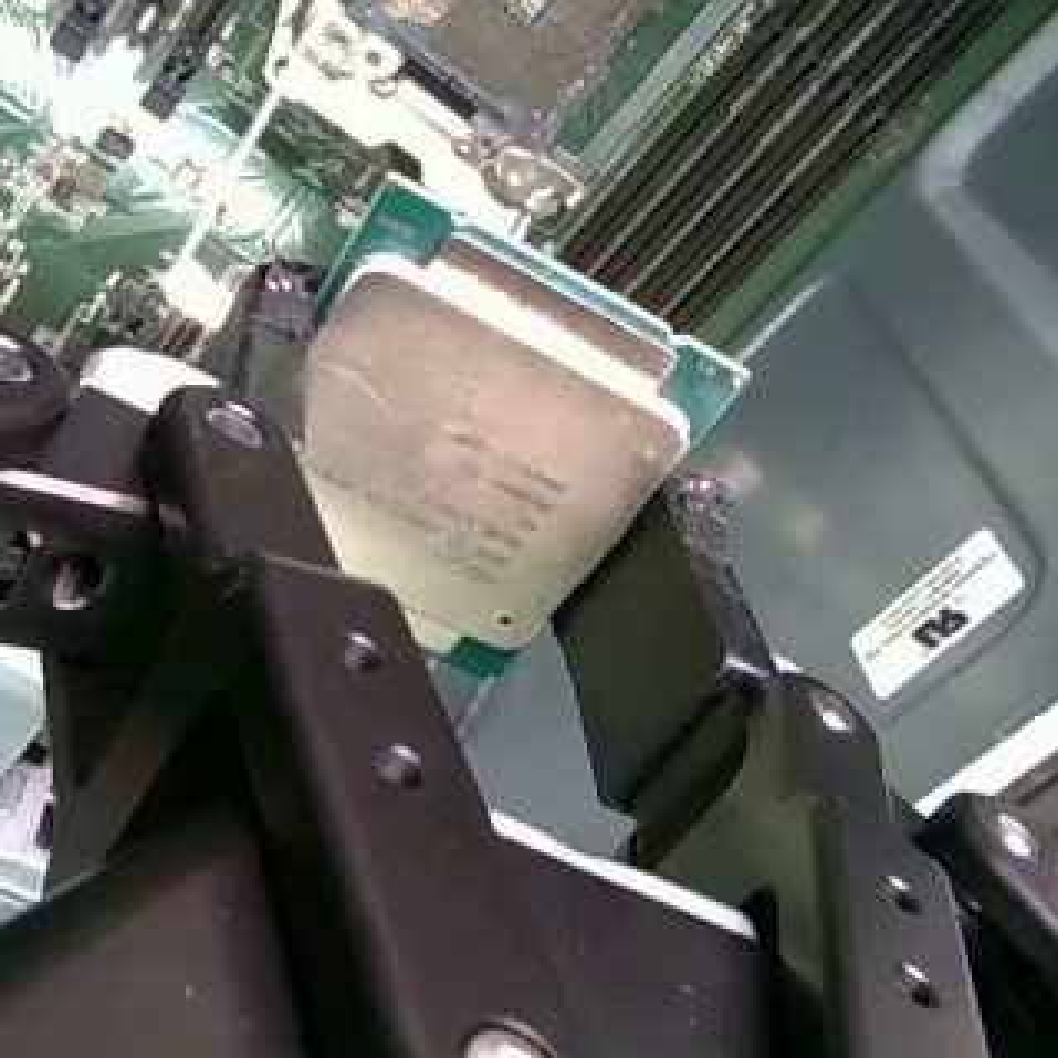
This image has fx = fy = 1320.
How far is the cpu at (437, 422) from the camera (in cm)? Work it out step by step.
Actual size ≈ 4.2 cm
Edges: (309, 348), (622, 530)
Size in pixels = √((622 - 309)² + (530 - 348)²) = 362 px
Distance from the camera = focal length × actual size / size in pixels = 1320 × 4.2 / 362 = 15.3 cm
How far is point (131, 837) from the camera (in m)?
0.097
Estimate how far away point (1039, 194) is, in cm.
24.9
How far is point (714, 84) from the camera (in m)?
0.274
